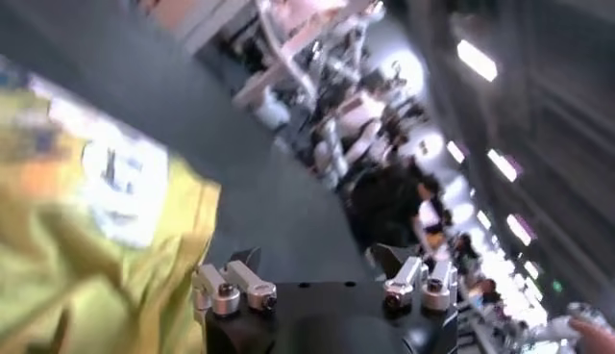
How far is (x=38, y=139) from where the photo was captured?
237mm

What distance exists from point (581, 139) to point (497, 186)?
2.005m

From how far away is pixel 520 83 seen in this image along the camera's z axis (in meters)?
4.895

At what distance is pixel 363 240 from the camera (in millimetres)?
3348

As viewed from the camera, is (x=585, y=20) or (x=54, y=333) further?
(x=585, y=20)

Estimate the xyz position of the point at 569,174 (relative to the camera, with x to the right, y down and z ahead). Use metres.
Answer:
(3.933, -0.052, 4.686)

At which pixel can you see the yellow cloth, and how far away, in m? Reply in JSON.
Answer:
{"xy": [87, 240], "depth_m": 0.227}

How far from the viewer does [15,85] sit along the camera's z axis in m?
0.251

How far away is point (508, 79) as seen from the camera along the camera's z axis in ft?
16.713

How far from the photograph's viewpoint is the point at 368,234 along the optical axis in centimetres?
331.2

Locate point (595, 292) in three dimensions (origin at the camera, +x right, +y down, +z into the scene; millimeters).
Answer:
(4347, 1731, 4724)

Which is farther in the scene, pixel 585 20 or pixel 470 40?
pixel 470 40

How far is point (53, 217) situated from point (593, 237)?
6.370 metres

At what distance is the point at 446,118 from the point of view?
646.1 centimetres

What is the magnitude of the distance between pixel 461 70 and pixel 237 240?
675.8 centimetres

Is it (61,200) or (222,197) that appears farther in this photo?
(222,197)

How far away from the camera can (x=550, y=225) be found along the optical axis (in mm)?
5264

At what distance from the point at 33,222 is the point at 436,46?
273.32 inches
